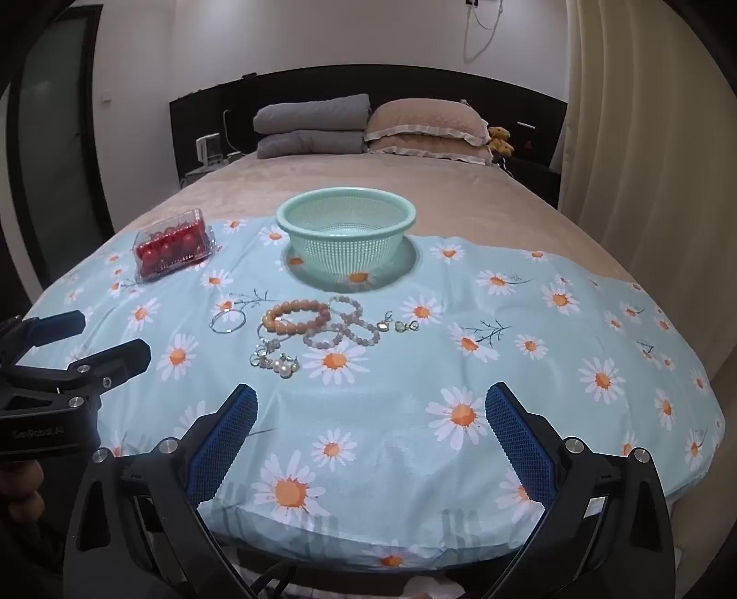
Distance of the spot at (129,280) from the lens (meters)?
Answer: Close to 0.390 m.
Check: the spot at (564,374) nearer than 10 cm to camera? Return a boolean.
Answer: false
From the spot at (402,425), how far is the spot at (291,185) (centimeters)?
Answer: It's about 76.3 cm.
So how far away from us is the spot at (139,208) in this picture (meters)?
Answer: It's about 1.498 m away.
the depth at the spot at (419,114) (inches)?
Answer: 48.3 in.
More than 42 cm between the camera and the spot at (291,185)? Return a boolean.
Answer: true
